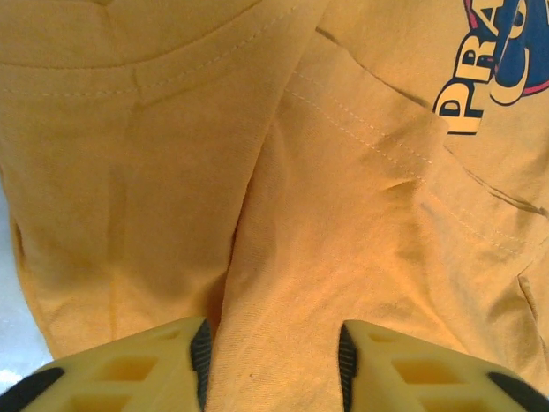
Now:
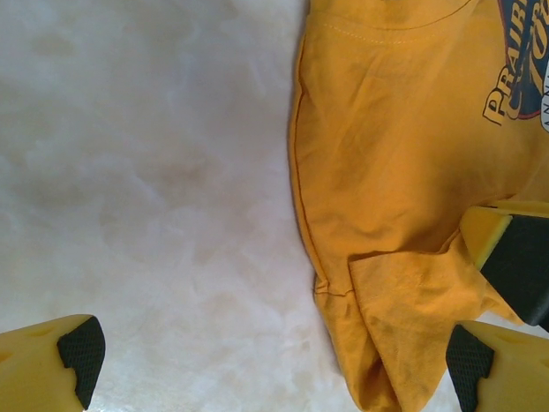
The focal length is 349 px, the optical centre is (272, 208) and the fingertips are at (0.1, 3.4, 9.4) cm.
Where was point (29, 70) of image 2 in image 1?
out of view
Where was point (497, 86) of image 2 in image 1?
[455, 76]
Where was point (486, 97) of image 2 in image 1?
[435, 101]
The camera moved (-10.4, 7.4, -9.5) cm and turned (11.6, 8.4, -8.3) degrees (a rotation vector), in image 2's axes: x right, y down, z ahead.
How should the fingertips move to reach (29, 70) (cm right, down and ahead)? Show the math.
Same point in image 1: out of view, so can't triangulate
Estimated depth ~ 12.6 cm
Right of the camera ~ -8.9 cm
Down from the camera ~ -5.1 cm
Offset = (right, down, depth) - fingertips = (-8.9, -5.1, 12.6) - (0.1, 3.4, 9.4) = (-9.0, -8.5, 3.2) cm
Between the fingers? no
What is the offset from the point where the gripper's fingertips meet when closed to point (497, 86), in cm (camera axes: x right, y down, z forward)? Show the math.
Same point in image 1: (455, 76)
Lens distortion: small
Corrected for the turn = (455, 76) rotated by (-11.6, -8.4, 8.3) degrees = (398, 178)
Disparity in x = 398 - 497 = -99 px
Pixels from centre = 398 - 272 = 126 px
Depth = (focal length * move right - pixels from centre * move ahead) / disparity = (349 * (-10.4) - 126 * (-9.5)) / (-99) = (-3629.6 - (-1197)) / (-99) = -2432.6 / (-99) = 24.6 cm
Right of the camera ~ 16.2 cm
Down from the camera ~ -8.7 cm
Offset = (right, down, depth) - fingertips = (16.2, -8.7, 24.6) - (0.1, 3.4, 9.4) = (16.1, -12.1, 15.2) cm
Between the fingers? no
